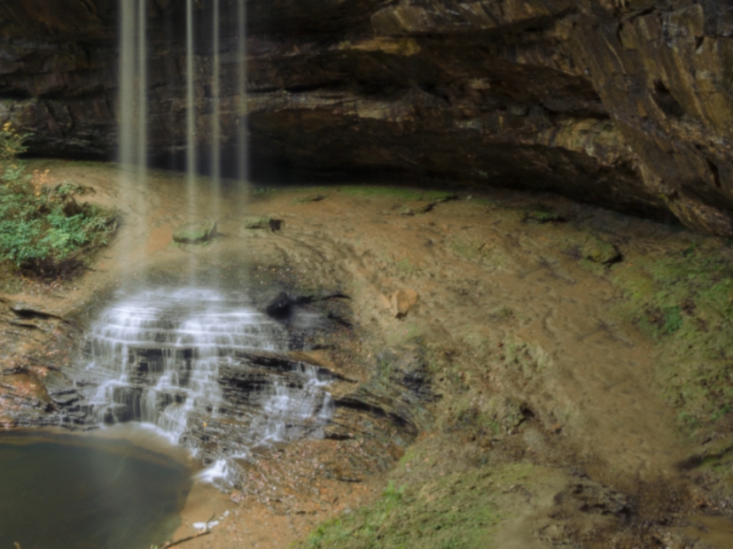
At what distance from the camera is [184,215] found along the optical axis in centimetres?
1426

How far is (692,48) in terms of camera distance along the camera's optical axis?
6.82 meters

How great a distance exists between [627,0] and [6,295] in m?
10.2

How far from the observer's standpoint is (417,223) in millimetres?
12742

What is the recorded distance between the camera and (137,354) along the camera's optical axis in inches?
396

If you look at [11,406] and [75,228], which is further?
[75,228]

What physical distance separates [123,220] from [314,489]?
26.4 feet

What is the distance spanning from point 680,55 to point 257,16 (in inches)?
343

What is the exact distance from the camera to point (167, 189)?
50.8ft

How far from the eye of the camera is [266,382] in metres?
9.37

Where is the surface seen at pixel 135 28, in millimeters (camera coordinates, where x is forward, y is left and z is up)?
(14667, 5298, 5605)

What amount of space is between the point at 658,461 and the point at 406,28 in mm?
6955

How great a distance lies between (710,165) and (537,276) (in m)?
3.21

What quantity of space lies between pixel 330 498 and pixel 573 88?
668cm

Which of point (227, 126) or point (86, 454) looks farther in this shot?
point (227, 126)

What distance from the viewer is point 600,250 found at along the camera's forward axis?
11013mm

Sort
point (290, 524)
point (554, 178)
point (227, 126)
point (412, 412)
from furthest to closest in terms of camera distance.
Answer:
point (227, 126), point (554, 178), point (412, 412), point (290, 524)

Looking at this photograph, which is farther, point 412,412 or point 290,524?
point 412,412

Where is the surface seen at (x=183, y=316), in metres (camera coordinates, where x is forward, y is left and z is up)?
(10.52, 2.90, -0.63)

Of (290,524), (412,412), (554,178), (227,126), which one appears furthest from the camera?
(227,126)

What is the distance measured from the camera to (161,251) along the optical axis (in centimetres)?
1265

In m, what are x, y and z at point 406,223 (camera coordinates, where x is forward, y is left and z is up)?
(12.79, -0.64, 0.98)

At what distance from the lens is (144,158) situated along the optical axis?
660 inches
